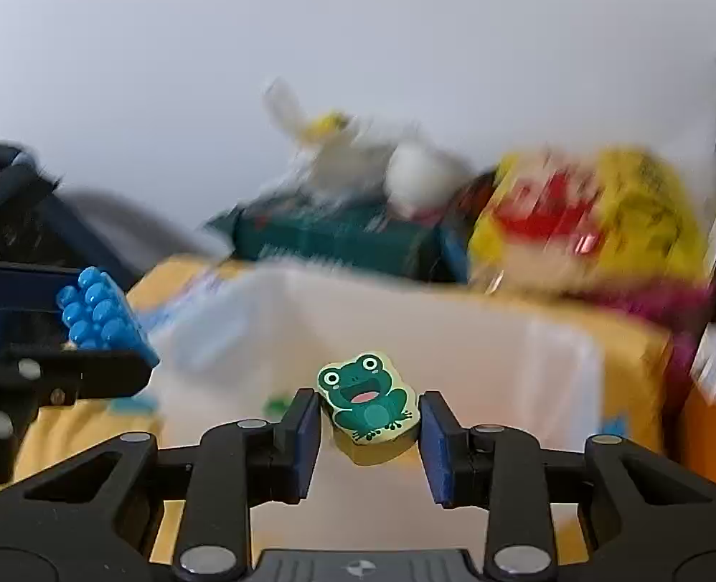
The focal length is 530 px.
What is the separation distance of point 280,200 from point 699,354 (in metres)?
0.56

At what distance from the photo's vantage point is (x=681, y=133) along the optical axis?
577 mm

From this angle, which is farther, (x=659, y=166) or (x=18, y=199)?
(x=18, y=199)

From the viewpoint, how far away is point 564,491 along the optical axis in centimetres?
8.4

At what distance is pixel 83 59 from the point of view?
0.92 meters

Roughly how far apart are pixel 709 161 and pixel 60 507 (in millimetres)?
733

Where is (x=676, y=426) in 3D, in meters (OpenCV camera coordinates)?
(0.296, 0.128, 0.424)

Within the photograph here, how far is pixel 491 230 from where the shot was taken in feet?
1.66

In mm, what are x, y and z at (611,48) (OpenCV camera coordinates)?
(321, -307, 574)

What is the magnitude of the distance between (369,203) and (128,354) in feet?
1.93

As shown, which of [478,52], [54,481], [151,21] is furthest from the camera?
[151,21]

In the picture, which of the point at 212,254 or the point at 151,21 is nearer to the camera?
the point at 151,21

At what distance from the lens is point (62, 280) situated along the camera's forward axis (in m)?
0.17

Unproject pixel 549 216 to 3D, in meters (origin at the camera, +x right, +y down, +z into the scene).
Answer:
(0.181, -0.070, 0.480)

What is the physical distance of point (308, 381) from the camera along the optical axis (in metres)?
0.44

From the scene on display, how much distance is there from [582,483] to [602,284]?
433mm

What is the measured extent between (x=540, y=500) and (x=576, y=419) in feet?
0.80

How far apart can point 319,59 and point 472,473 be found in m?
0.76

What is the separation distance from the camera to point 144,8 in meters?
0.82

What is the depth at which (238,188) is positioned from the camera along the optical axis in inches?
35.67

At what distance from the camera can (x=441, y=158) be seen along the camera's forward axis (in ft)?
2.16

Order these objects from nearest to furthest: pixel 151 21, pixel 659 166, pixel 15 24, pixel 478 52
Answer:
1. pixel 659 166
2. pixel 478 52
3. pixel 151 21
4. pixel 15 24

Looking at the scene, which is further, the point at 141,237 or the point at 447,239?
the point at 141,237
